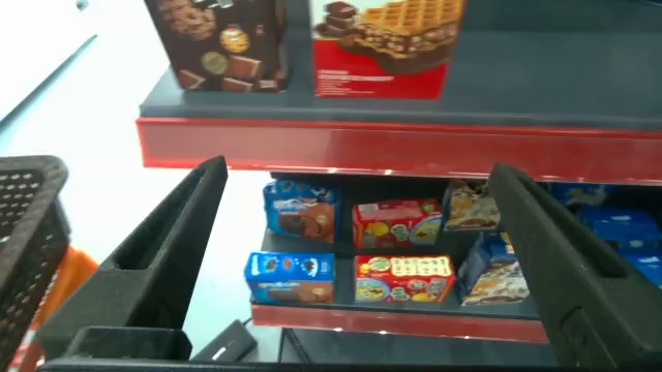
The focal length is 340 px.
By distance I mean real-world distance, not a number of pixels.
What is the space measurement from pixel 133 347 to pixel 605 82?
0.930 ft

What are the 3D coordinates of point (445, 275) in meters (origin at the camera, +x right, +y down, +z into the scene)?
(0.155, 0.118, 0.458)

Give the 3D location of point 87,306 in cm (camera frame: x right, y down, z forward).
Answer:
(-5.0, 2.4, 6.8)

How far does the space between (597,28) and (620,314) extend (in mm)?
291

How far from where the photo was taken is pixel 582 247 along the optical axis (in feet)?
0.28

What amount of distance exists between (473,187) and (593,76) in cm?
29.4

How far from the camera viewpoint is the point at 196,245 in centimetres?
9.9

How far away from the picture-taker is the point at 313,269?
1.512 feet

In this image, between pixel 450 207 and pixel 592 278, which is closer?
pixel 592 278

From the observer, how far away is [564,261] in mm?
83

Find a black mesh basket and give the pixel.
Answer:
[26, 227]

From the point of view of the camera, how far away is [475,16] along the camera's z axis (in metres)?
0.28

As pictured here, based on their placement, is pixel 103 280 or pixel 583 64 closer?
pixel 103 280

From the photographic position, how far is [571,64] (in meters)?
0.23

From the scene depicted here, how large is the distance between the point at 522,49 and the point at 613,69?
0.192 feet

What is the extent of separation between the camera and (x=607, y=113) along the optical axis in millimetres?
198

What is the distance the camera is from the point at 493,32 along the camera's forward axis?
26.5cm

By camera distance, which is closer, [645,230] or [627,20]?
[627,20]
